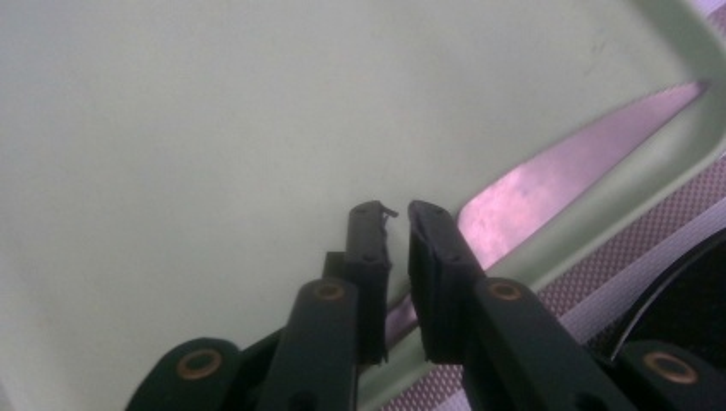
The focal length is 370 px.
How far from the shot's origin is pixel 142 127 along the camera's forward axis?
13.1cm

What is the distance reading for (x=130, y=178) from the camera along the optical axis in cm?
12.9

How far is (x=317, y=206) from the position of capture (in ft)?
0.419

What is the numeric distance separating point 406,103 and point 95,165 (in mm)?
112

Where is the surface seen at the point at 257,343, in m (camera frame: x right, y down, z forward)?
(-0.019, 0.024, 0.066)

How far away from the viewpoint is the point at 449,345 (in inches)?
2.96

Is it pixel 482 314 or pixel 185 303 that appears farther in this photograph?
pixel 185 303

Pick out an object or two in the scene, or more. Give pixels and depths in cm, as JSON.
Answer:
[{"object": "knife", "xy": [555, 161], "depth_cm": 12.6}, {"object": "green tray", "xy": [214, 129], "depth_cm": 13.1}]

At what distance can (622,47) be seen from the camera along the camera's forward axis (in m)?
0.133

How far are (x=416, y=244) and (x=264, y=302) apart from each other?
64mm

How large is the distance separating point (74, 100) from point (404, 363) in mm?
143

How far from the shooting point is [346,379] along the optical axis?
50 millimetres

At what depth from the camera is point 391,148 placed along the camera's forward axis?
0.130 meters

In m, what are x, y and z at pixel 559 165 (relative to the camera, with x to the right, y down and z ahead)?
(0.066, -0.014, 0.125)

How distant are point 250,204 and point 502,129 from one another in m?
0.091

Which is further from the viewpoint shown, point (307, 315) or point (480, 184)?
point (480, 184)

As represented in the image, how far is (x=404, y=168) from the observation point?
12.9 cm
